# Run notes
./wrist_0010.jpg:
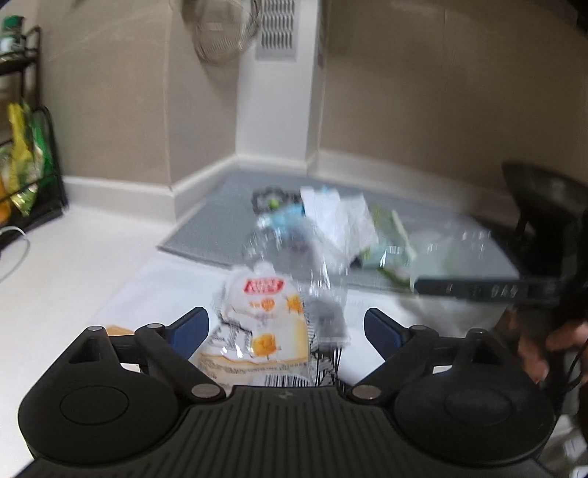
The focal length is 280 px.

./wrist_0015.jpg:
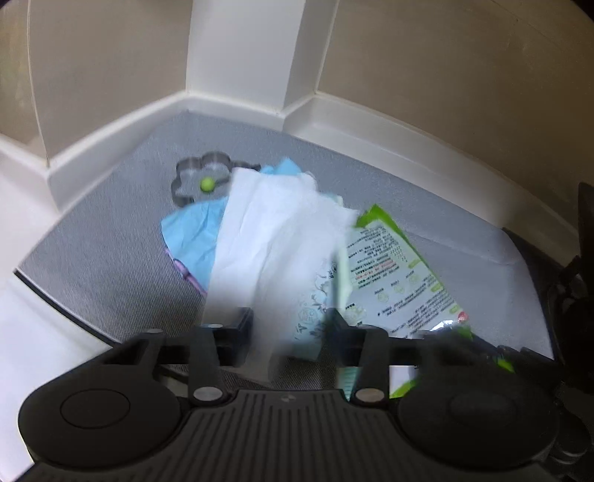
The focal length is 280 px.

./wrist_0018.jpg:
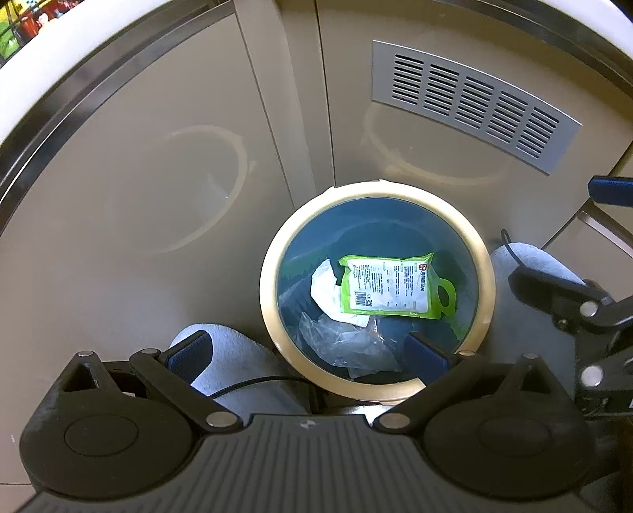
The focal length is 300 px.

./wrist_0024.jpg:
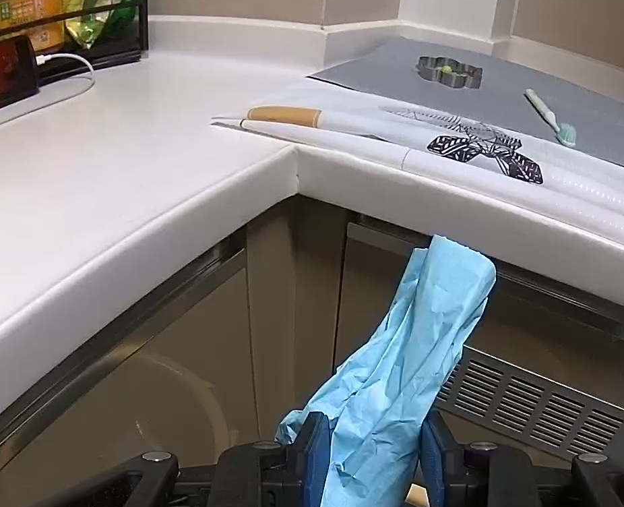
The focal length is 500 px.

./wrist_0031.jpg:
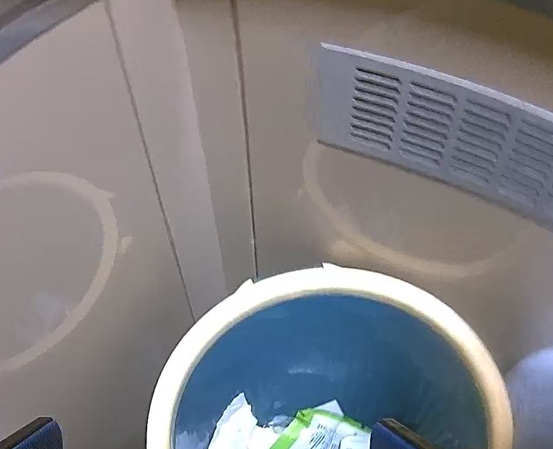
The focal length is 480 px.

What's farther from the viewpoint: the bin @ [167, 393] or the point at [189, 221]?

The point at [189, 221]

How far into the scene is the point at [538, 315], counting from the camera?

14.7 inches

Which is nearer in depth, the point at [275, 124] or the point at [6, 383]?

The point at [6, 383]

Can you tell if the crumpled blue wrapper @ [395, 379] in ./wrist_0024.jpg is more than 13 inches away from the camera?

No

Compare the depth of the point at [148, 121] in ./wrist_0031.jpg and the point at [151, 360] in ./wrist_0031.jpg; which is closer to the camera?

The point at [148, 121] in ./wrist_0031.jpg

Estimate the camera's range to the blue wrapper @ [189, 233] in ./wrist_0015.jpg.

6.8 inches

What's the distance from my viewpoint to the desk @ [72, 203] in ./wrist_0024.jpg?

11.8 inches

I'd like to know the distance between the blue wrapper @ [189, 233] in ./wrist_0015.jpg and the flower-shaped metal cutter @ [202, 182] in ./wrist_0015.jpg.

2.6 inches

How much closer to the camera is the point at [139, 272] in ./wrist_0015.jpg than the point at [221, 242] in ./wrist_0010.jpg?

7.0 inches

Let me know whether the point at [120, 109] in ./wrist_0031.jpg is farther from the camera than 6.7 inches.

Yes

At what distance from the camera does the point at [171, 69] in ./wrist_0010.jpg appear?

11.6 inches

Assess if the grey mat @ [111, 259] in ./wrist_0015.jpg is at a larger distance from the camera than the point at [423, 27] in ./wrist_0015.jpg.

No

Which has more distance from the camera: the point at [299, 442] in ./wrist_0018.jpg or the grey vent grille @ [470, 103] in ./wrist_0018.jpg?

The grey vent grille @ [470, 103] in ./wrist_0018.jpg

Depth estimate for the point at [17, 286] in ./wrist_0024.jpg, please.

9.0 inches

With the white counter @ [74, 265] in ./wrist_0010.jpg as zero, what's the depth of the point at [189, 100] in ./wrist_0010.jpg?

3.1 inches

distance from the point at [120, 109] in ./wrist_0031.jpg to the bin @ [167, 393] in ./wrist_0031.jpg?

9.0 inches

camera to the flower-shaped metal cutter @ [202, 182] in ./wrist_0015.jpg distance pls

8.6 inches

